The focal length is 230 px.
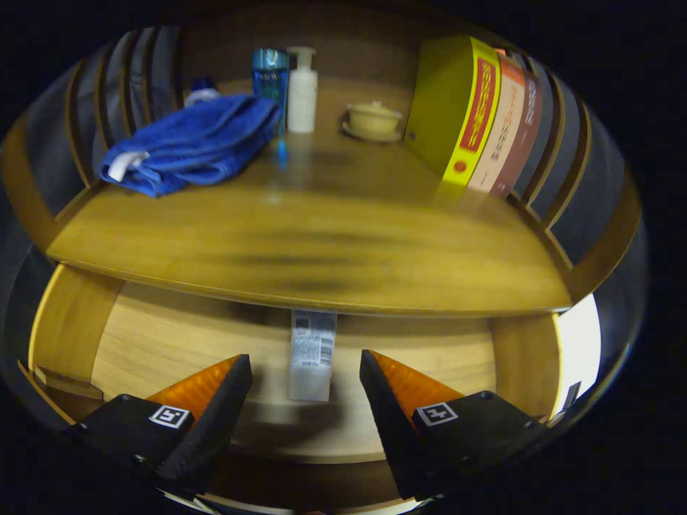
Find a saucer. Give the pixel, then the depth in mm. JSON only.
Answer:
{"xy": [371, 136], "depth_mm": 343}

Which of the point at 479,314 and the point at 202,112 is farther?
the point at 202,112

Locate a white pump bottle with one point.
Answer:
(302,90)

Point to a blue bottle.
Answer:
[270,75]

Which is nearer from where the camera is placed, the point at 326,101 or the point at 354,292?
the point at 354,292

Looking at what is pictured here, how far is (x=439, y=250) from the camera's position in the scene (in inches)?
6.32

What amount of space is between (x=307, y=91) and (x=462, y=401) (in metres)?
0.463

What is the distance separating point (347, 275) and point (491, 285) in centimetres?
10.9

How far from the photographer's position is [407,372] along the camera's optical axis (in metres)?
0.110

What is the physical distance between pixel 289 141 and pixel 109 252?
292 millimetres

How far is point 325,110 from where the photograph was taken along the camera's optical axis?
37.0 cm

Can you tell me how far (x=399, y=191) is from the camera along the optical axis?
21.9 centimetres

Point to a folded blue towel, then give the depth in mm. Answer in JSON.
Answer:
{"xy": [194, 143], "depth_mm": 172}

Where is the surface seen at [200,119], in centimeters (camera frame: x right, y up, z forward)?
(-14.8, 17.9, 17.8)

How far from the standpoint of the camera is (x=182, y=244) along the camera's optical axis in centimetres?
13.0

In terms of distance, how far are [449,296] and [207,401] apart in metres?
0.145

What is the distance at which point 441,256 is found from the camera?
0.157m

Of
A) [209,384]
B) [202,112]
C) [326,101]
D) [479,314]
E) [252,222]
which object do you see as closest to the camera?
[209,384]

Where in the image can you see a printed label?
[312,355]

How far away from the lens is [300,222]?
0.160 m

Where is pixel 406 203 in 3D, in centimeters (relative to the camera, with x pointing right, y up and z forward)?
(5.8, 5.6, 20.2)

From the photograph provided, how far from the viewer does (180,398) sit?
2.57 inches

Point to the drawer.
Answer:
(150, 344)
